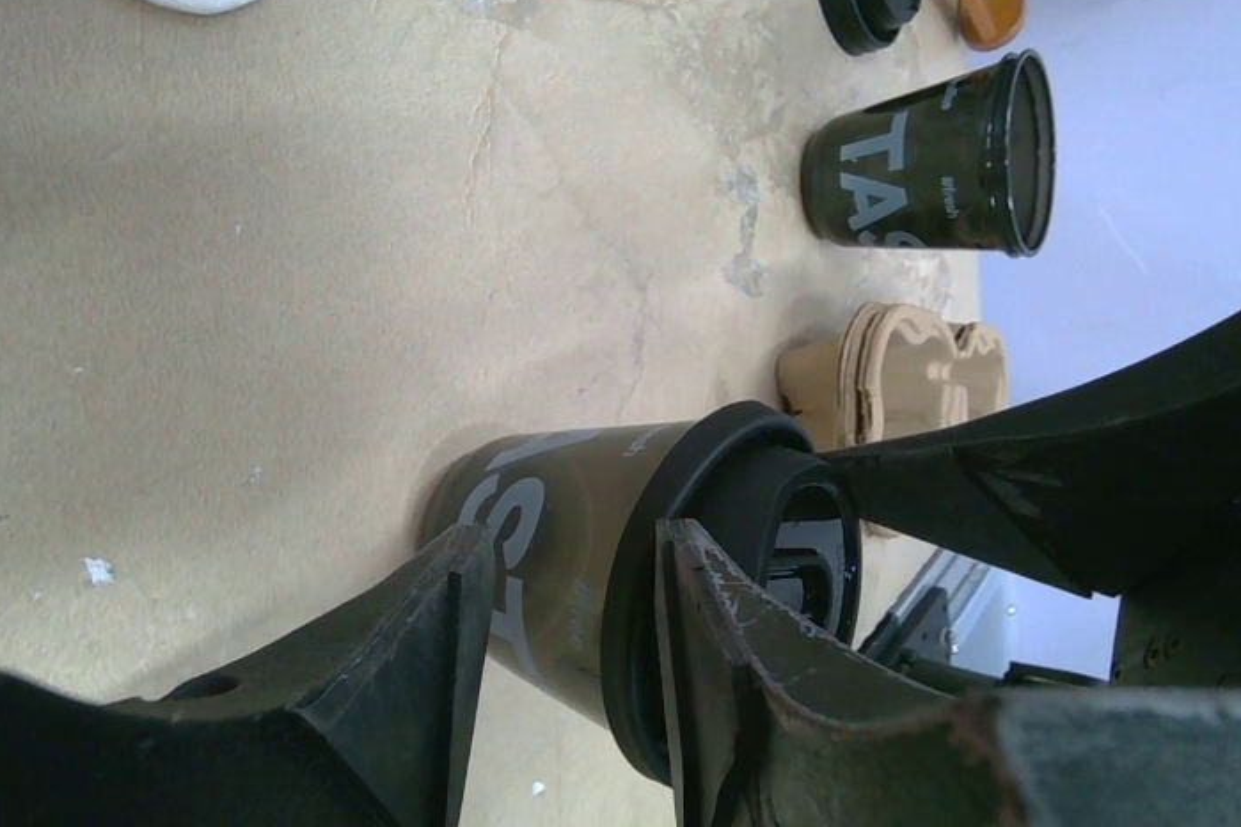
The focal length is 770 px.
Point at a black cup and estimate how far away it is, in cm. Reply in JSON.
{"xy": [931, 165], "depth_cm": 32.8}
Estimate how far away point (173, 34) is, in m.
0.166
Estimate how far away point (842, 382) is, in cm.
32.5
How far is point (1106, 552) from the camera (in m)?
0.166
